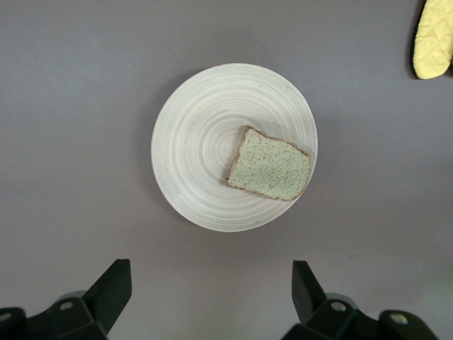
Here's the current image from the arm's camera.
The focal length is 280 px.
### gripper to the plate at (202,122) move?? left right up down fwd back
3.8 centimetres to the left / 12.4 centimetres up / 33.5 centimetres forward

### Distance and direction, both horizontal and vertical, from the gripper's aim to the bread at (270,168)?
8.6 centimetres to the right / 4.1 centimetres up

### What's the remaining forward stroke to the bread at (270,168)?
35.2 centimetres

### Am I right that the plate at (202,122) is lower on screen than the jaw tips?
no

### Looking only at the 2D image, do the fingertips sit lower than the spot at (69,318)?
no

